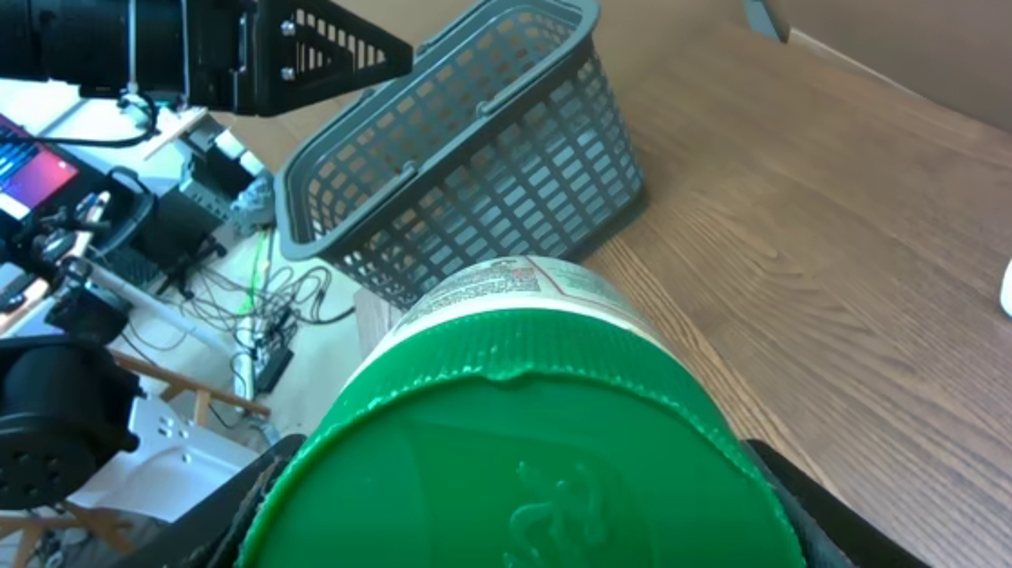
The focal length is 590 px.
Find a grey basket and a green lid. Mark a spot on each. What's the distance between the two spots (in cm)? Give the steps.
Grey basket: pixel (475, 167), depth ≈ 63.2 cm
Green lid: pixel (522, 454), depth ≈ 6.8 cm
Difference in the image plane ≈ 13.4 cm
Depth difference = 63.2 − 6.8 = 56.4 cm
Straight-line distance = √(difference in the image plane² + depth difference²) = √(13.4² + 56.4²) = 58.0 cm
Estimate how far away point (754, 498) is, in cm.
6.9
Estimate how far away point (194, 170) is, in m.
3.018
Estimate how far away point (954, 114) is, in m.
0.647
